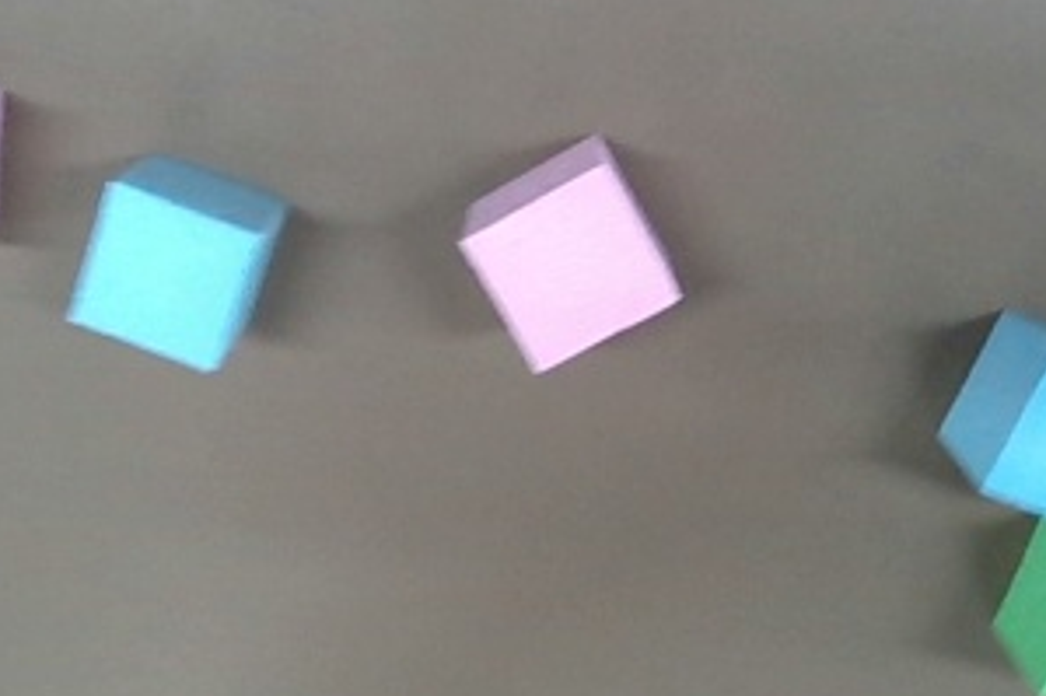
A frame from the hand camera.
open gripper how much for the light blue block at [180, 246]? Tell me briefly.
That'd be about 6.6 cm.
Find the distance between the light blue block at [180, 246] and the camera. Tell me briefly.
The camera is 51.6 cm from the light blue block at [180, 246].
